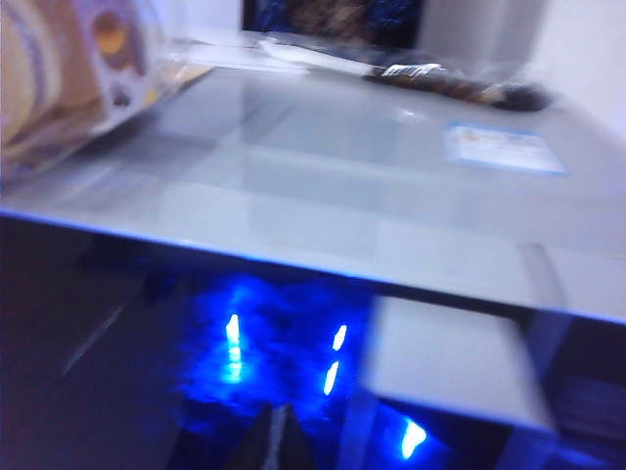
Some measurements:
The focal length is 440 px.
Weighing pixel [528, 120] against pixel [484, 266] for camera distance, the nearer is pixel [484, 266].
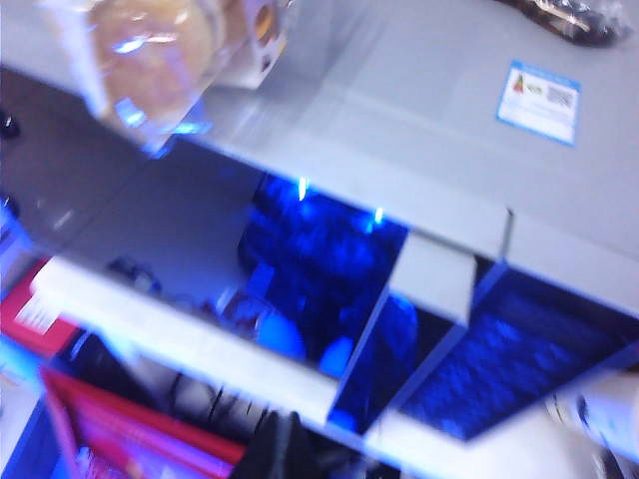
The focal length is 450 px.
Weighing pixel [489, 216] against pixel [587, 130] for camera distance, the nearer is pixel [489, 216].
